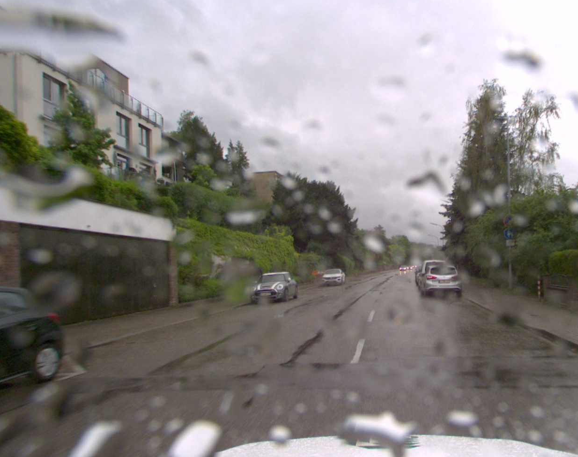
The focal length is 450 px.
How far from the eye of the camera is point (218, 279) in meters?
28.0

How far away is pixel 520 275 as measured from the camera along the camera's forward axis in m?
20.6

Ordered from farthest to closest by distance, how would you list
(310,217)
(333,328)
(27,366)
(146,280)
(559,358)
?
1. (310,217)
2. (146,280)
3. (333,328)
4. (27,366)
5. (559,358)

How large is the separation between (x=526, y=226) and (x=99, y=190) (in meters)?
17.9

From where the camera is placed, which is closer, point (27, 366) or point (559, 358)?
point (559, 358)

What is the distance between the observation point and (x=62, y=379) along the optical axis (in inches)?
283

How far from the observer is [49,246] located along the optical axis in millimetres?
13969

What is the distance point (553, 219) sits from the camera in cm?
1865

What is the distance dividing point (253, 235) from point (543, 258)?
22759 millimetres

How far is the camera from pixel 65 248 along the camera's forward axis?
14496 mm

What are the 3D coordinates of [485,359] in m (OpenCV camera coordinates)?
(3.05, 2.01, 6.51)

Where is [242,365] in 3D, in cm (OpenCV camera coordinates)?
(-68, 215, 732)

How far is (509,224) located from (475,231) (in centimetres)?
580

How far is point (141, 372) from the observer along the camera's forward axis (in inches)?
285

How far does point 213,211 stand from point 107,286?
13.2 meters

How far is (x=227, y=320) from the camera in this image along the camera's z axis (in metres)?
14.1

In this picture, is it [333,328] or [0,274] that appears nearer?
[333,328]

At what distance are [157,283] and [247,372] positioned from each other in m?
13.1

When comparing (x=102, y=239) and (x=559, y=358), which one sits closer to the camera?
(x=559, y=358)

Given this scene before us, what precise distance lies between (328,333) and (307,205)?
54651 mm

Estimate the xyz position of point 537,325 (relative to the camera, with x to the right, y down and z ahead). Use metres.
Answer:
(5.78, 2.22, 9.57)

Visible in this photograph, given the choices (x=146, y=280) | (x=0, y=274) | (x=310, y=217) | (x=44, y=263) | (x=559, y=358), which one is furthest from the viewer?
(x=310, y=217)

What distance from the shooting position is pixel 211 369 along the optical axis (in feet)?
23.0
